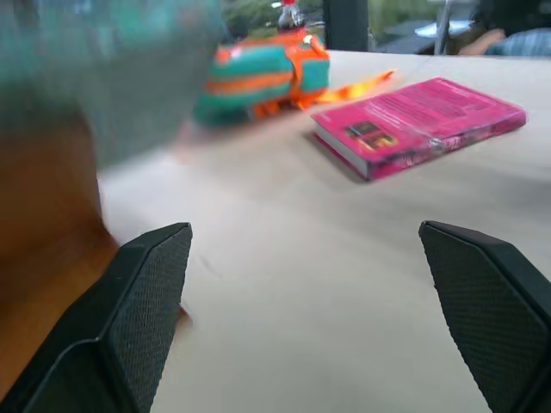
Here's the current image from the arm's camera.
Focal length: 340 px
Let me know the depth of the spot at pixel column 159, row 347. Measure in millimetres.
74
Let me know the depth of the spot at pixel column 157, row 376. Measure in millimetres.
74
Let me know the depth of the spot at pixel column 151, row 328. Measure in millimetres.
71
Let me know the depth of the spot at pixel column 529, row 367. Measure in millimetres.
60
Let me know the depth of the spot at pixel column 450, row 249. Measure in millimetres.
87
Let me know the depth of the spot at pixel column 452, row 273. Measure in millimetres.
87
